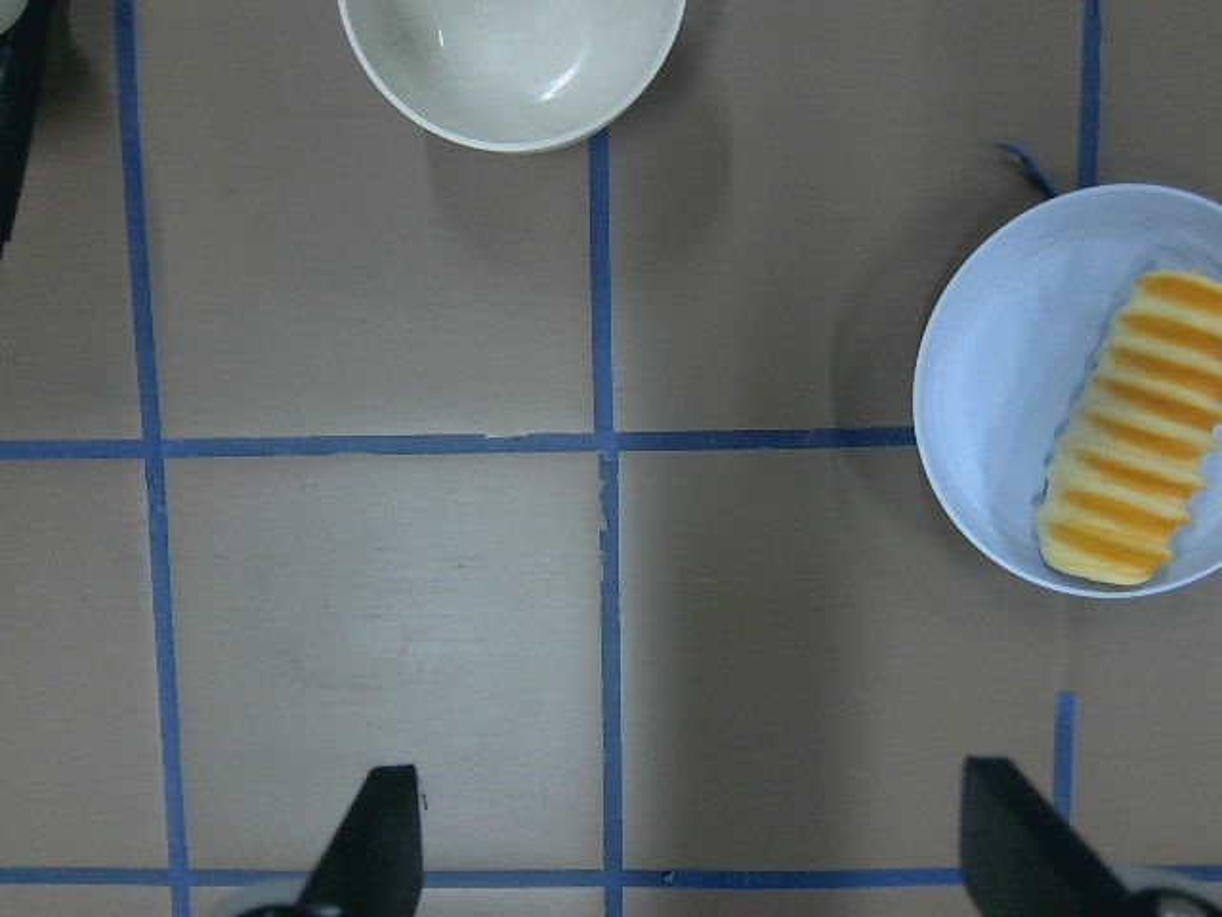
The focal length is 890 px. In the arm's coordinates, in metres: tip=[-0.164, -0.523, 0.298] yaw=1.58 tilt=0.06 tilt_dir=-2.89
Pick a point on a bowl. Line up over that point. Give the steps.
Bowl: pixel (499, 75)
Where the gripper would land: (654, 541)
Offset right in the image ≈ -0.073 m
Offset up in the image ≈ 0.236 m
Image right, in the arm's axes = (cos(yaw), sin(yaw)) = (cos(1.58), sin(1.58)) = (-0.009, 1.000)
Image up, in the arm's axes = (-sin(yaw), cos(yaw)) = (-1.000, -0.009)
Move = offset right · image right + offset up · image up = -0.073 · (-0.009, 1.000) + 0.236 · (-1.000, -0.009) = (-0.235, -0.075) m
New position = tip + move = (-0.164, -0.523) + (-0.235, -0.075) = (-0.399, -0.598) m
Length of the move = √((-0.235)² + (-0.075)²) = 0.247 m
Lined up to begin with (within 0.02 m)? 0.247 ≥ 0.02, so no
